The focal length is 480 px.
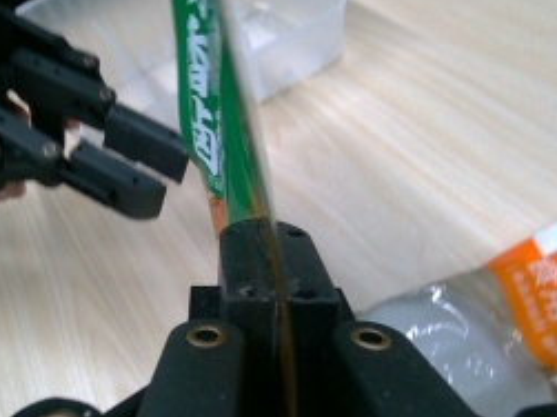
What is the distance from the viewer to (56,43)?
0.705 feet

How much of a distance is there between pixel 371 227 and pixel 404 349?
22.6cm

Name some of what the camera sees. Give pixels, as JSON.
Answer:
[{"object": "packet", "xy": [214, 123]}]

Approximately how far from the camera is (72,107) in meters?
0.214

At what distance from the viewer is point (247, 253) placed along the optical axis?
0.091 meters

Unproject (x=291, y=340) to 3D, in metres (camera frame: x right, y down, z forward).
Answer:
(0.002, 0.020, 0.074)

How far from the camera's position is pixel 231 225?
0.360ft

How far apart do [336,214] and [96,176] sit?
15.9 centimetres

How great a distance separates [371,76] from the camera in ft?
1.252

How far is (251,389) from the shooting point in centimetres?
7.6

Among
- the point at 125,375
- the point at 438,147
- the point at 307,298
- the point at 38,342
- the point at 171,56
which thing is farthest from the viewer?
the point at 171,56

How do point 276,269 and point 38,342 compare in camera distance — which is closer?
point 276,269

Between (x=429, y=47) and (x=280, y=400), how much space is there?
0.368 m

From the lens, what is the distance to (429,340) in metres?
0.207

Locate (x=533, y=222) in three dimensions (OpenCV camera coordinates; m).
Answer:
(0.136, 0.008, 0.279)

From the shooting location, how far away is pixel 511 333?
0.699 feet

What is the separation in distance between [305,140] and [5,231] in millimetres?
231

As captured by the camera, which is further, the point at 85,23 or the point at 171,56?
the point at 171,56
